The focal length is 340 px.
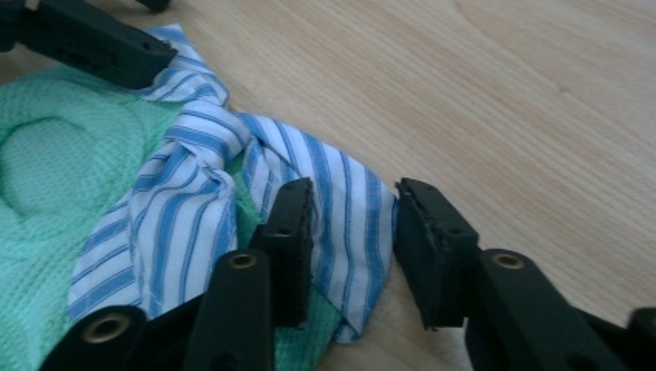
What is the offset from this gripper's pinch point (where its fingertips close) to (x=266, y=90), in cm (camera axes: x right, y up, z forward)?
(-3.3, 4.4, 2.2)

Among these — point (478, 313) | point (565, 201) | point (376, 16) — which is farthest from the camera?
point (376, 16)

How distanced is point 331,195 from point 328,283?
0.91 inches

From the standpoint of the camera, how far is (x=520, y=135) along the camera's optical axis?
4.77 inches

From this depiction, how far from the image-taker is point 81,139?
12.5cm

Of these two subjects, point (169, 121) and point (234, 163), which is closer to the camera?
point (234, 163)

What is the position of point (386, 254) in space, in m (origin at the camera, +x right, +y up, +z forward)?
(0.015, -0.018, 0.088)

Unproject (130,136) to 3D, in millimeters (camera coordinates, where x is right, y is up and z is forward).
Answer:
(-72, 18, 123)

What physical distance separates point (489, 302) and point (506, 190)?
0.066 metres

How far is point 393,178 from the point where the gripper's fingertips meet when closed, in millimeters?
18

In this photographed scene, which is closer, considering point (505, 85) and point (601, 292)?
point (601, 292)

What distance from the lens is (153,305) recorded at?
8.0 centimetres

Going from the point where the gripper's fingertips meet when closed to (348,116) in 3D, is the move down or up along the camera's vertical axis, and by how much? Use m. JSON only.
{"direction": "up", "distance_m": 0.033}

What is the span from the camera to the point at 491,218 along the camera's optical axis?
0.364ft

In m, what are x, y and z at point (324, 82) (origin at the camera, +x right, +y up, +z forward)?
(-0.001, 0.041, 0.134)

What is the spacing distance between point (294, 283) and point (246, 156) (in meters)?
0.042

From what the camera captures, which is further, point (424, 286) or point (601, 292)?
point (601, 292)

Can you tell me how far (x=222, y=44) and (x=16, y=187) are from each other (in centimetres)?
9.4

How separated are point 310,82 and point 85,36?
79 mm

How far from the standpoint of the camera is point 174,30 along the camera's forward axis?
139 millimetres

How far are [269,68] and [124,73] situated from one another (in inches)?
2.11

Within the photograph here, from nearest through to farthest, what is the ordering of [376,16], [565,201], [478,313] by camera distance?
[478,313] < [565,201] < [376,16]

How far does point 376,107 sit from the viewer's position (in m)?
0.128

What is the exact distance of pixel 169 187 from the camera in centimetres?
9.2

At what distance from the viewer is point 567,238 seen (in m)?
0.107

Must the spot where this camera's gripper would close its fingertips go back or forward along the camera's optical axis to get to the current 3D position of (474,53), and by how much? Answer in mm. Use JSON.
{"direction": "forward", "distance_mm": 23}

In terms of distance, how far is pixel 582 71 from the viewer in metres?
0.129
